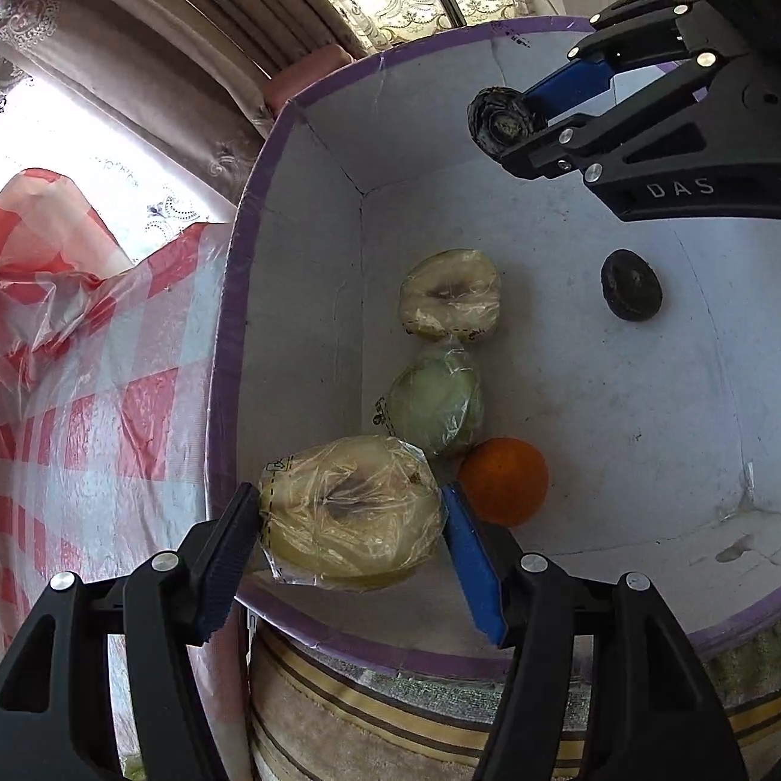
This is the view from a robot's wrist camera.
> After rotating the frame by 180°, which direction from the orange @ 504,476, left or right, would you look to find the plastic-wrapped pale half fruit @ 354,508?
right
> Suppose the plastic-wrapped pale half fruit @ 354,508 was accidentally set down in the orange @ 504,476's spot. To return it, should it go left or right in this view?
left
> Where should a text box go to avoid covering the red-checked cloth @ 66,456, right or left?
right
